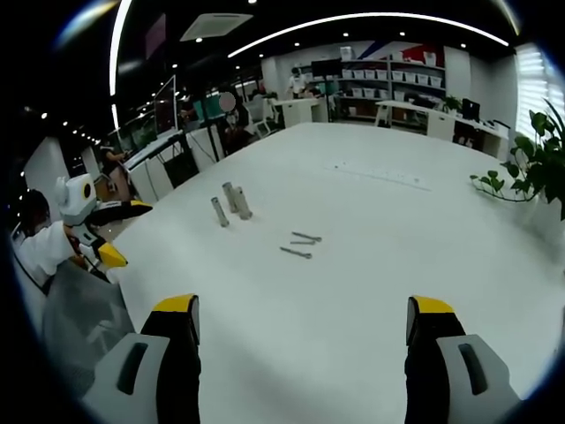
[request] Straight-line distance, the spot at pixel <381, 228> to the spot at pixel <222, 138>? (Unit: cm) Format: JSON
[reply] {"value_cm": 225.6}
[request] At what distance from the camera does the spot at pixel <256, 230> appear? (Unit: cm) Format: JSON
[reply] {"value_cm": 33.7}
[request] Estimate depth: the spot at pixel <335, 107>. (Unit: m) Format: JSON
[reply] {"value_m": 3.674}
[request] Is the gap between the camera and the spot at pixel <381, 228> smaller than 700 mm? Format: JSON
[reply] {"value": true}
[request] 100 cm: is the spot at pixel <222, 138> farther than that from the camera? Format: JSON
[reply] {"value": true}
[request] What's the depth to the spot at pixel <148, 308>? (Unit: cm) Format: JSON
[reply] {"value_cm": 21.6}
